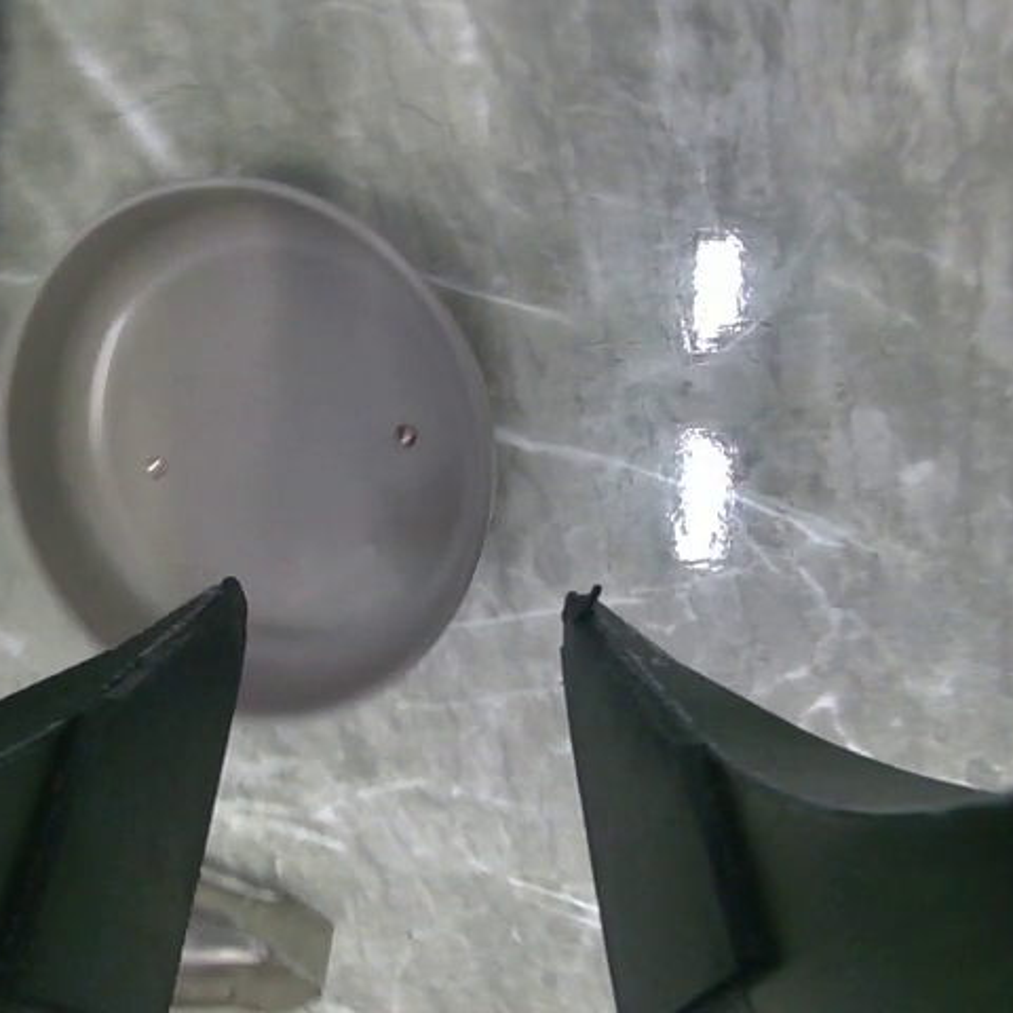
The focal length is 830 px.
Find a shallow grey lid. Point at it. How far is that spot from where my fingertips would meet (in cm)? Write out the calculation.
Where the fingertips would meet: at (403, 610), depth: about 14.9 cm
Shallow grey lid: at (260, 433), depth: about 19.1 cm
Forward = object depth - fingertip depth = 19.1 - 14.9 = 4.2 cm
Right of the fingertips: about -3.5 cm
Down from the fingertips: about -3.6 cm
Distance = sqrt(forward^2 + right^2 + down^2) = sqrt(4.2^2 + (-3.5)^2 + (-3.6)^2) = 6.5 cm
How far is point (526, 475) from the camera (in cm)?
20.0
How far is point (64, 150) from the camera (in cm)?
18.1
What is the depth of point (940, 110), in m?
0.17
